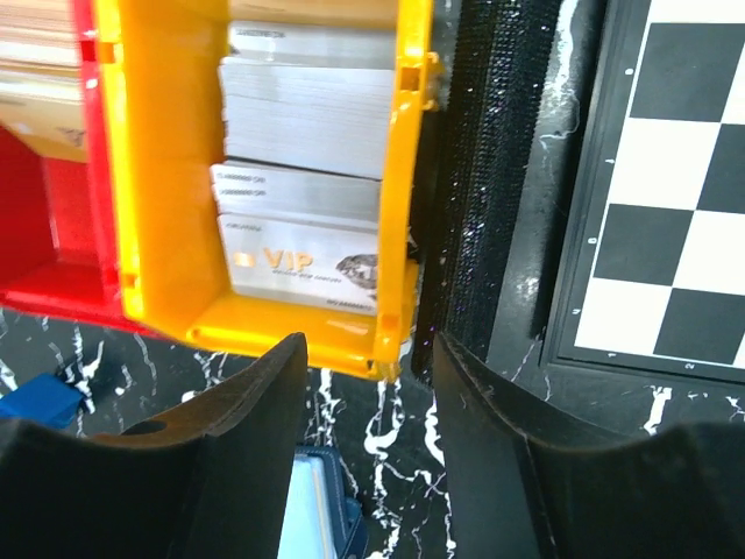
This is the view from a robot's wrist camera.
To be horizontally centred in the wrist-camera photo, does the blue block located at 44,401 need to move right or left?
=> right
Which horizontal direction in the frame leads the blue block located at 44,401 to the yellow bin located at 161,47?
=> right
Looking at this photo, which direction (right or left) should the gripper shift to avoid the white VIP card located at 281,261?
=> right
